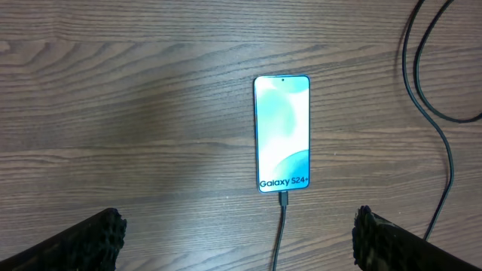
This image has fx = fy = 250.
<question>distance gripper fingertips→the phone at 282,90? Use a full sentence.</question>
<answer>Distance from the claw tips to the phone at 282,90 is estimated at 24.8 cm.</answer>
